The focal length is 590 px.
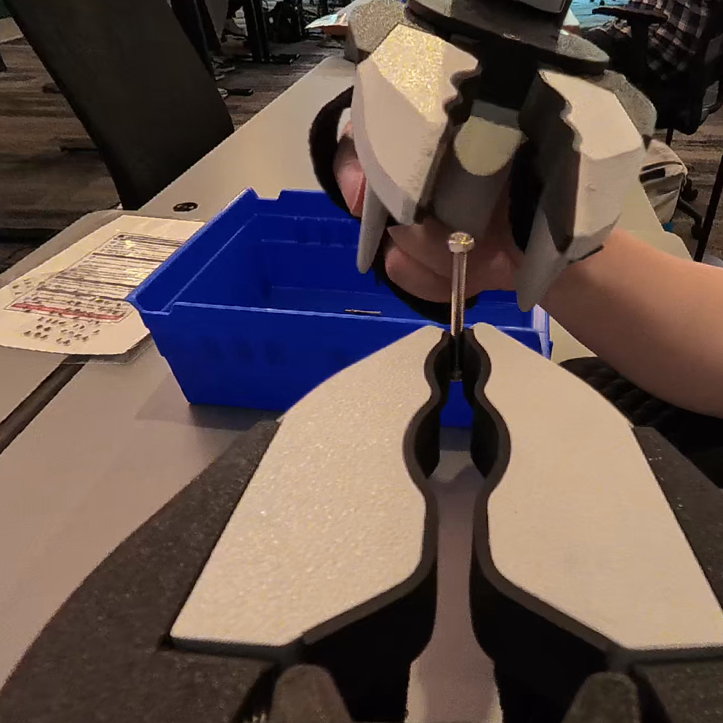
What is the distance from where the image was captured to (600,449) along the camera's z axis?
3.39 inches

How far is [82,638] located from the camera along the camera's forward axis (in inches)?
2.74

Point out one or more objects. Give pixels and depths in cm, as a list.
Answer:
- blue bin [249, 312]: 40.9 cm
- thin silver screw [458, 282]: 13.4 cm
- paper sheet [68, 289]: 66.9 cm

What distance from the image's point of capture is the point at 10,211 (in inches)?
111.08

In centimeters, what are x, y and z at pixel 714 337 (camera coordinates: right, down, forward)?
(21.7, -1.5, 32.4)

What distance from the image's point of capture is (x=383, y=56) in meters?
0.151

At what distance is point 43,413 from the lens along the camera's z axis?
50.7cm

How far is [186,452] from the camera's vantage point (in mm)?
455

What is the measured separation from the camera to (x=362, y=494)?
8.3 cm

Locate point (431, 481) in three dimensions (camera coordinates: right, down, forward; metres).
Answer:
(0.053, 0.084, 0.403)

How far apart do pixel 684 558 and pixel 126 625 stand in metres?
0.066

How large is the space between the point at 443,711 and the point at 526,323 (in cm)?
32.5

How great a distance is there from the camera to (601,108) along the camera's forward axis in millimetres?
156
